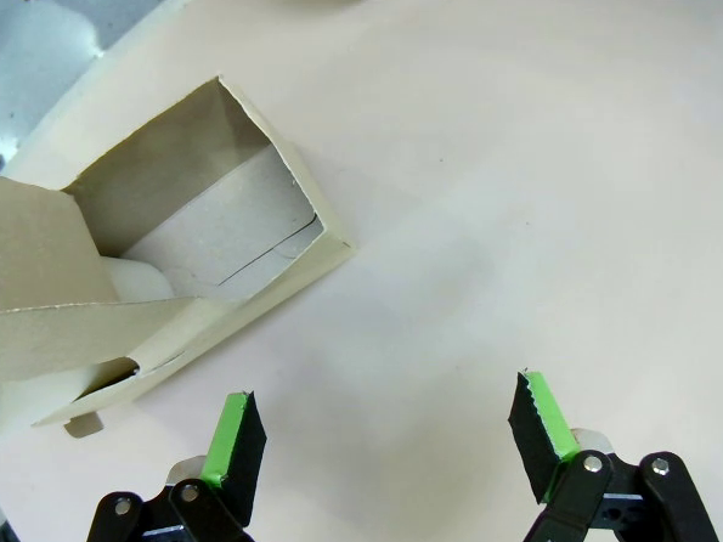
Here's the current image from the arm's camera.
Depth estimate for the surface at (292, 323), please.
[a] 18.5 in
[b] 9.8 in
b
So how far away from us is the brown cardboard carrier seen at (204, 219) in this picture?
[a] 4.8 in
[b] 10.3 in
b
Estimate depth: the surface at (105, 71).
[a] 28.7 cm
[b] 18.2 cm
a
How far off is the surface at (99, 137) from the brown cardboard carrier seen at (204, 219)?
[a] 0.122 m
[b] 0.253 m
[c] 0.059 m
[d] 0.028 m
a
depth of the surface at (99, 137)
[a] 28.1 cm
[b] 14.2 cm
a
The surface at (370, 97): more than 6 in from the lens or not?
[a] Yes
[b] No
a
